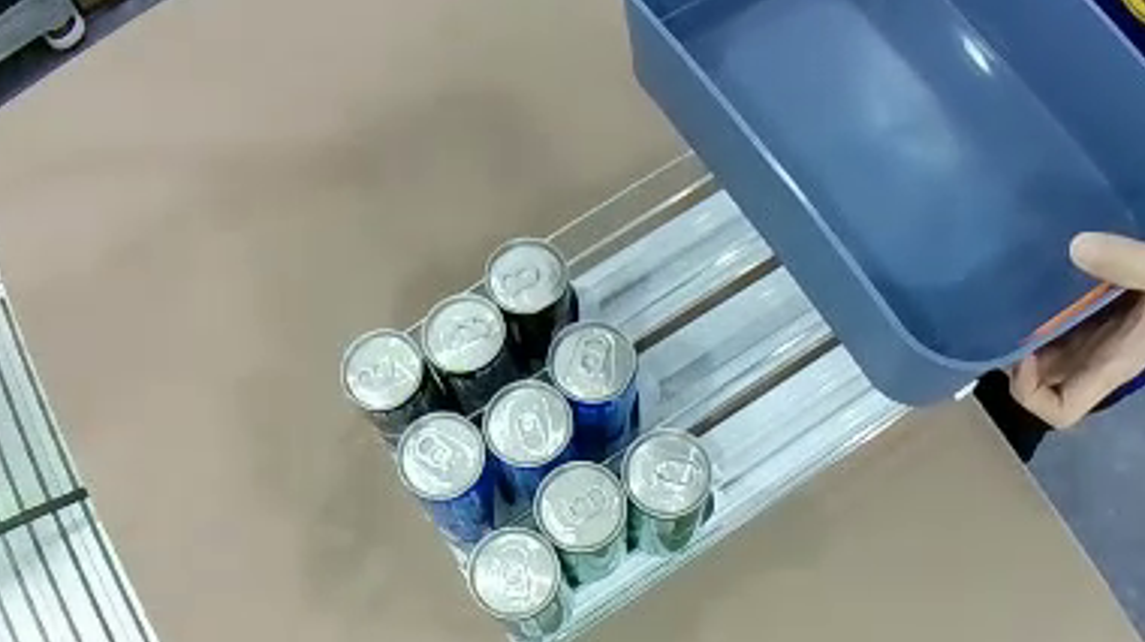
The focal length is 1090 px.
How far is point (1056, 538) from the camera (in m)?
0.74
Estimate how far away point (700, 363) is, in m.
0.77
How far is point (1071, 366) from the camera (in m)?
0.49
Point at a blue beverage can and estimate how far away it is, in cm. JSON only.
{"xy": [598, 366], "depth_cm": 62.9}
